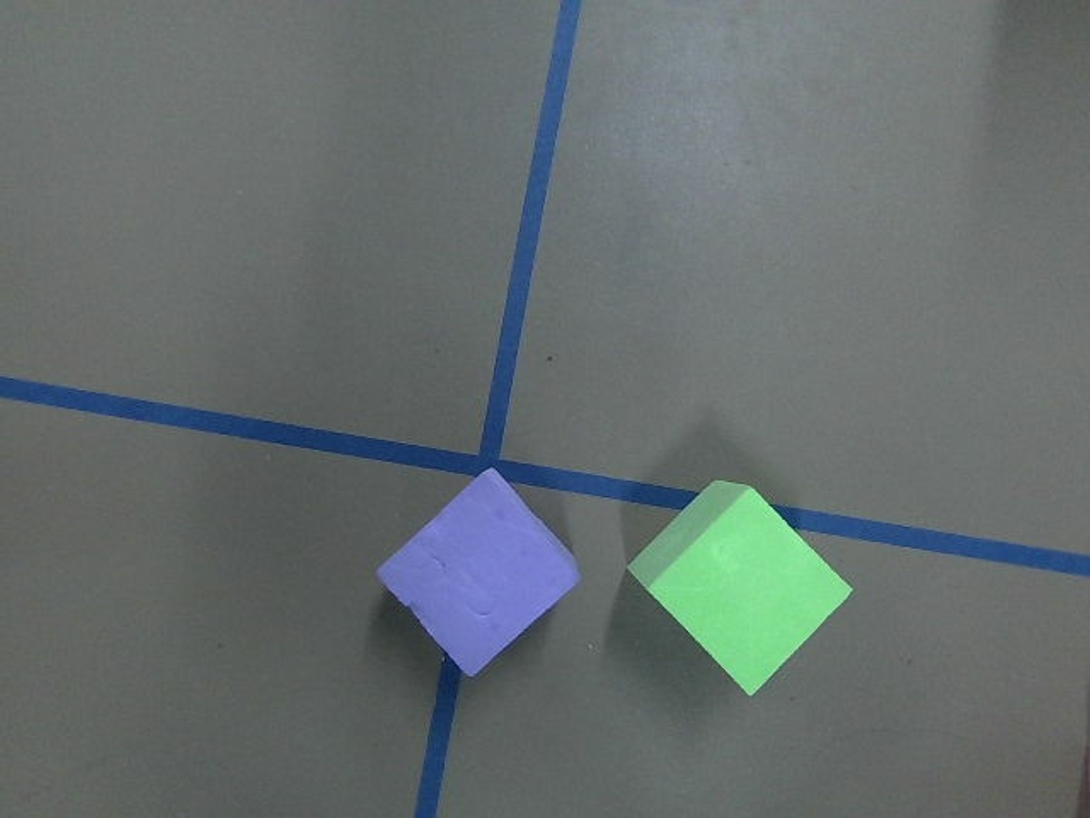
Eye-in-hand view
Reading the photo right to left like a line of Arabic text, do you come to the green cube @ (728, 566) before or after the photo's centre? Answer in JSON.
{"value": "before"}

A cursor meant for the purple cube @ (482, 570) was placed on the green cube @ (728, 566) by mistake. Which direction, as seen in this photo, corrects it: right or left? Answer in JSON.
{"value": "left"}

